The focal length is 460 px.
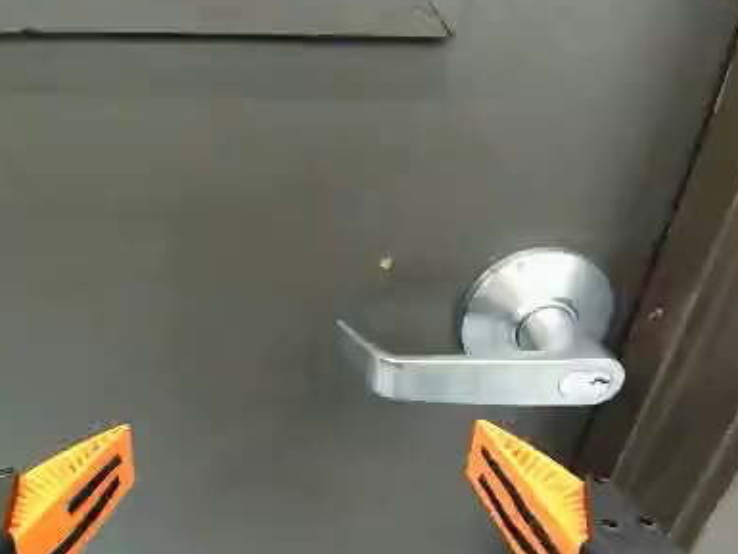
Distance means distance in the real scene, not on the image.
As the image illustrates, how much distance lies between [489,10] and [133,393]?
293mm

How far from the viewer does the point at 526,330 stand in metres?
0.273

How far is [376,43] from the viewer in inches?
9.63

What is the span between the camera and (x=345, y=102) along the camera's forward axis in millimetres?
249

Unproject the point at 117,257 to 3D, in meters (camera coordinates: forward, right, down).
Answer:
(0.249, -0.145, -0.012)

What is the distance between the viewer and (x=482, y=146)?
266 millimetres

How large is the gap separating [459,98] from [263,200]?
113 mm

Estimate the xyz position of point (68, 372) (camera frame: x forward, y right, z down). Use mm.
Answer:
(262, -193, 60)

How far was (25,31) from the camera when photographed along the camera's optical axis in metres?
0.214

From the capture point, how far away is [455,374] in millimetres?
224

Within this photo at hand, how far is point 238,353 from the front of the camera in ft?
0.907

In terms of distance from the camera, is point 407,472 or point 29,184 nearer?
point 29,184

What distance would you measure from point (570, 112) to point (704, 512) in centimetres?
22.6

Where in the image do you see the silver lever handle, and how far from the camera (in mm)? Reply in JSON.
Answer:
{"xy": [482, 376], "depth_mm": 226}

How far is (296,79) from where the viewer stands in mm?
242

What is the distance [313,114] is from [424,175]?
68 millimetres
